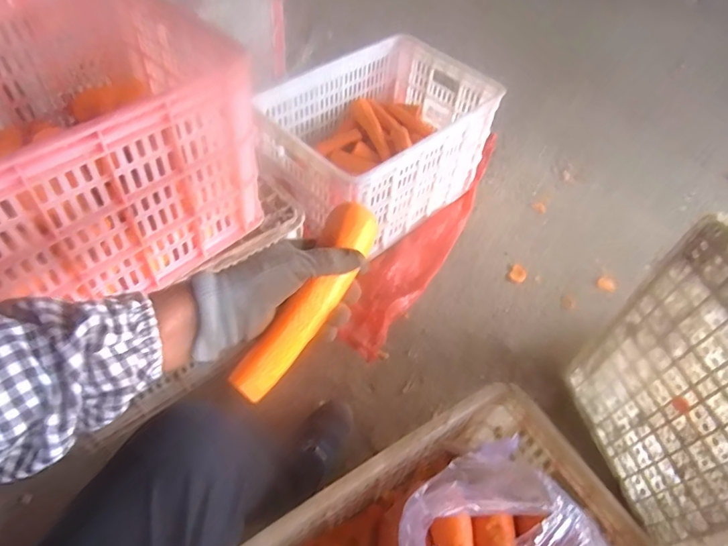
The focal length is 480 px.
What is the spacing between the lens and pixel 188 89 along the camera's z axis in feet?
1.710

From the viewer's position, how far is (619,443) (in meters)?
0.831

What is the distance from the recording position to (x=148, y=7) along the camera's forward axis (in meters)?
0.648

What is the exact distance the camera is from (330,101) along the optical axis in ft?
3.673

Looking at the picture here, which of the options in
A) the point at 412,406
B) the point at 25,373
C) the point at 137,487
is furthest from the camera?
the point at 412,406

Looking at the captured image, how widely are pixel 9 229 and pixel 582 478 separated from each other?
0.694m

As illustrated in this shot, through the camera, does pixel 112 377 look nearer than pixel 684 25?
Yes

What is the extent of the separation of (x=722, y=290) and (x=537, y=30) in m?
1.503

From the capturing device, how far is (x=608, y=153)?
1332 mm

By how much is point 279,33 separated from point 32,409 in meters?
1.265

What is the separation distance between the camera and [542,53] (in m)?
1.666

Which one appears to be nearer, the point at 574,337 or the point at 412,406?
the point at 412,406

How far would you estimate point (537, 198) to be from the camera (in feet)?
4.083

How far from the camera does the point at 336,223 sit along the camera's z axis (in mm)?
417

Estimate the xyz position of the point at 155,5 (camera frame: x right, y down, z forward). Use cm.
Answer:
(-27.9, -35.8, 64.4)

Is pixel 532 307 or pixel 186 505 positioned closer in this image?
pixel 186 505

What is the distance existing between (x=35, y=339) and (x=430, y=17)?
1850 millimetres

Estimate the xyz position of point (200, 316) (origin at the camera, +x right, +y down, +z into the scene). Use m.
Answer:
(-0.117, 0.032, 0.345)

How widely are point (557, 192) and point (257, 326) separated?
109.5 cm

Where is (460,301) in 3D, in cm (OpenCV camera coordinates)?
(20.9, 6.2, 104.1)

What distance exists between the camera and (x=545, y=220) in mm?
1210

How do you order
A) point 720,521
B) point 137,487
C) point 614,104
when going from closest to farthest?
point 137,487 < point 720,521 < point 614,104

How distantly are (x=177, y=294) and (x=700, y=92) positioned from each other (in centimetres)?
188.4
